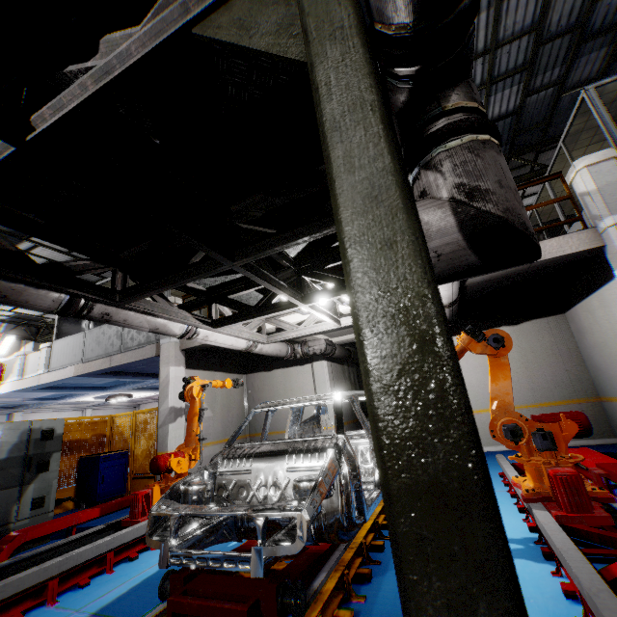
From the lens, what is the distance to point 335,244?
16.8 ft

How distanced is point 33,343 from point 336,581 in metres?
24.7

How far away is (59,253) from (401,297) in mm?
16346

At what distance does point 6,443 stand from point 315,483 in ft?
25.3

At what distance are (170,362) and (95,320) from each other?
4687 millimetres

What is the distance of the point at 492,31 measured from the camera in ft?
22.6

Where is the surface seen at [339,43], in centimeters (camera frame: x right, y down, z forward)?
(9, -78, 91)

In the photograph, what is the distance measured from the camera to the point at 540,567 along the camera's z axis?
9.50ft

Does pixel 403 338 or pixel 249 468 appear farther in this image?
pixel 249 468

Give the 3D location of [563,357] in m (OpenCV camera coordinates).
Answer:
(6.82, 1.30, 8.25)

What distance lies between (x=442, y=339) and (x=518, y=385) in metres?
9.86

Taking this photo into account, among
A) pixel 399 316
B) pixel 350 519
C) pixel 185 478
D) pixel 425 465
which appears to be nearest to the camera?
pixel 425 465

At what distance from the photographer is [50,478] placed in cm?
708

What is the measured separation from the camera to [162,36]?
5.12 ft

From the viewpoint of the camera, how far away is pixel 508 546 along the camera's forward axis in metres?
0.51

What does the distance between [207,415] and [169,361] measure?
2.38m

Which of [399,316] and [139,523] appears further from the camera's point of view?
[139,523]

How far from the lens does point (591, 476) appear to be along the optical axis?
3602 millimetres

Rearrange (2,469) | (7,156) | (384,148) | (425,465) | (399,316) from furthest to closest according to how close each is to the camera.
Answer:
(2,469)
(7,156)
(384,148)
(399,316)
(425,465)

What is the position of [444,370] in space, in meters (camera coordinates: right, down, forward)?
(0.26, 0.12, 0.59)

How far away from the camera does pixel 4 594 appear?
10.1 ft

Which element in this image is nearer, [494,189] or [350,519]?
[494,189]

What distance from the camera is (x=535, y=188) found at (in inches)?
504
